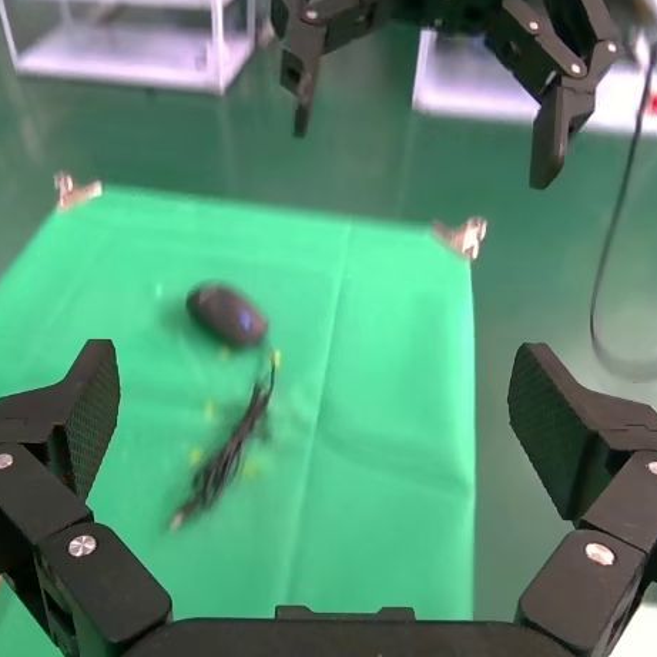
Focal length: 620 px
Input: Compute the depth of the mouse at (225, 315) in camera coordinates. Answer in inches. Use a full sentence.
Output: Relative to the camera, the mouse at (225, 315) sits at a depth of 25.4 in.
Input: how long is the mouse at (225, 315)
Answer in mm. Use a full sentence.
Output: The object referred to as the mouse at (225, 315) is roughly 90 mm long.
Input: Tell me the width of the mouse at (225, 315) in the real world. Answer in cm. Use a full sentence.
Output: The physical width of the mouse at (225, 315) comes out to 5.2 cm.
